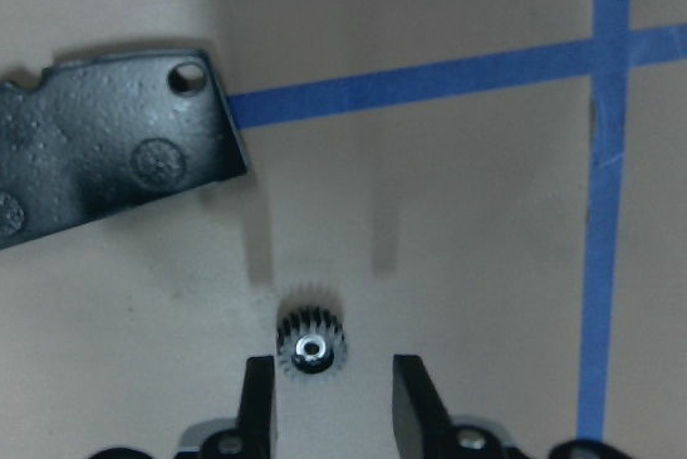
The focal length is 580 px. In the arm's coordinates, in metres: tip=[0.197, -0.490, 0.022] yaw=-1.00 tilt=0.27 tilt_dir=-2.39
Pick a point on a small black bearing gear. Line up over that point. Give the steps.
Small black bearing gear: pixel (310, 347)
Where the gripper would land: (323, 335)
Gap right in the picture ≈ -0.005 m
Gap up in the picture ≈ -0.005 m
Picture right, in the arm's axes = (cos(yaw), sin(yaw)) = (cos(-1.00), sin(-1.00)) = (0.540, -0.841)
Picture up, in the arm's axes = (-sin(yaw), cos(yaw)) = (0.841, 0.540)
Move = gap right × picture right + gap up × picture up = -0.005 × (0.540, -0.841) + (-0.005) × (0.841, 0.540) = (-0.007, 0.002) m
Target = tip + move = (0.197, -0.490) + (-0.007, 0.002) = (0.190, -0.488) m
Length of the move = √((-0.007)² + 0.002²) = 0.007 m
Lined up before moving (within 0.02 m)? 0.007 < 0.02, so yes
